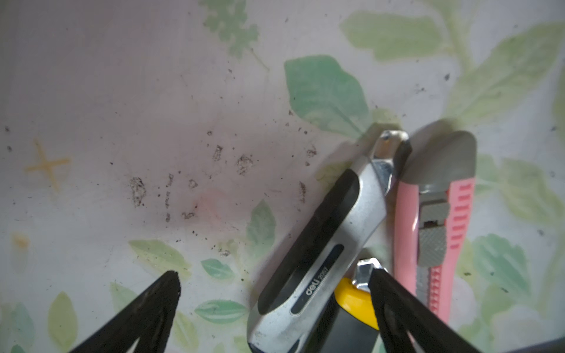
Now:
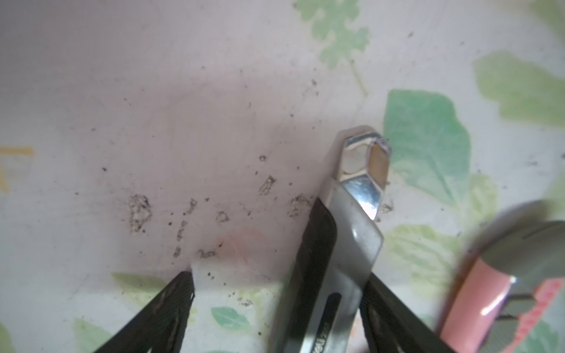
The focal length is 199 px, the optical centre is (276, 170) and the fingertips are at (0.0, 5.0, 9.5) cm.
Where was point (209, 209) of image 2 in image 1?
[182, 179]
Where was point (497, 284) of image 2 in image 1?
[414, 198]
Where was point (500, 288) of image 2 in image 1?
[416, 200]
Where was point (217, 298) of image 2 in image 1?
[203, 251]
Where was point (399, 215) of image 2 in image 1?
[323, 157]
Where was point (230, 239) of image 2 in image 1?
[202, 200]
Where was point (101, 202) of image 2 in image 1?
[113, 188]
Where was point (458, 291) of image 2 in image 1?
[394, 216]
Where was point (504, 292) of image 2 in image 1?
[418, 202]
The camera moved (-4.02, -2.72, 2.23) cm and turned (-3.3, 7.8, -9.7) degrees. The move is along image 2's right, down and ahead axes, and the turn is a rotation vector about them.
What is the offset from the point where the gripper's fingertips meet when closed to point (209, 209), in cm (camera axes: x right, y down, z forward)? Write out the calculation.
Match in image 1: (182, 179)
Lens distortion: small
With the camera's turn undone = (182, 179) rotated by (3.3, -7.8, 9.7) degrees = (147, 148)
Shift in x = 147 - 209 = -62 px
Pixels from centre = 147 - 276 = -129 px
Depth = (focal length * move right - pixels from centre * move ahead) / shift = (199 * (-4.02) - (-129) * 2.23) / (-62) = (-799.98 - (-287.67)) / (-62) = -512.31 / (-62) = 8.3 cm
Right of the camera = (x - centre x) * depth / focal length = (209 - 276) * 8.3 / 199 = -2.8 cm
Down from the camera = (y - centre y) * depth / focal length = (209 - 170) * 8.3 / 199 = 1.6 cm
Offset = (right, down, depth) - fingertips = (-2.8, 1.6, 8.3) - (0.0, 5.0, 9.5) = (-2.8, -3.4, -1.2) cm
Is that point where the fingertips would close? no
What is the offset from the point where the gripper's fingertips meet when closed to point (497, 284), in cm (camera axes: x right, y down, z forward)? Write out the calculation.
Match in image 1: (414, 198)
Lens distortion: small
With the camera's turn undone = (414, 198) rotated by (3.3, -7.8, 9.7) degrees = (371, 203)
Shift in x = 371 - 497 = -126 px
Pixels from centre = 371 - 276 = 95 px
Depth = (focal length * move right - pixels from centre * move ahead) / shift = (199 * (-4.02) - 95 * 2.23) / (-126) = (-799.98 - 211.85) / (-126) = -1011.83 / (-126) = 8.0 cm
Right of the camera ~ 8.9 cm
Down from the camera ~ 4.3 cm
Offset = (right, down, depth) - fingertips = (8.9, 4.3, 8.0) - (0.0, 5.0, 9.5) = (8.9, -0.7, -1.5) cm
Is that point where the fingertips would close? no
